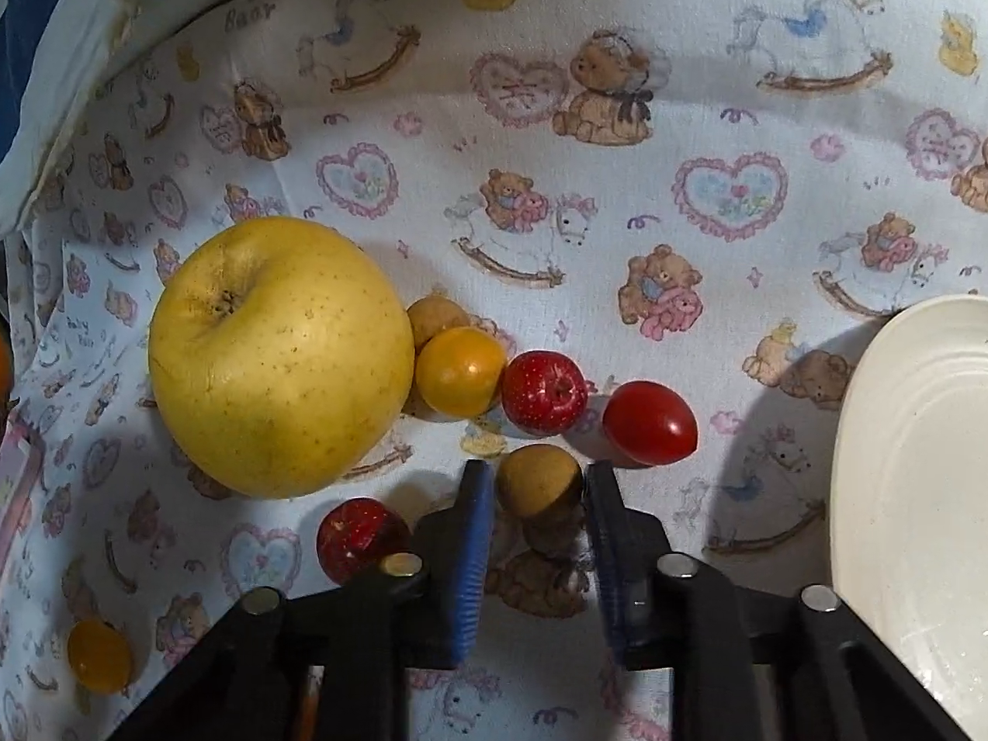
<question>please estimate depth for the big yellow apple
Reply in plain English.</question>
<answer>From where the picture was taken, the big yellow apple is about 0.098 metres away.</answer>
<question>What's the distance to the red cherry tomato from the camera position? Reply in plain English.</question>
<answer>The red cherry tomato has a depth from the camera of 0.129 metres.</answer>
<question>Let me know whether the red speckled fruit at pixel 544,392 exceeds 0.05 metres in width. Return a boolean.</question>
<answer>false</answer>
<question>need width of the red cherry tomato
Reply in plain English.</question>
<answer>A gripper closing on the red cherry tomato needs an opening of about 0.029 metres.</answer>
<question>what's the real distance the small yellow fruit at pixel 459,371 to the small brown round fruit at pixel 538,488
Reply in plain English.</question>
<answer>The distance from the small yellow fruit at pixel 459,371 to the small brown round fruit at pixel 538,488 is 0.045 metres.</answer>
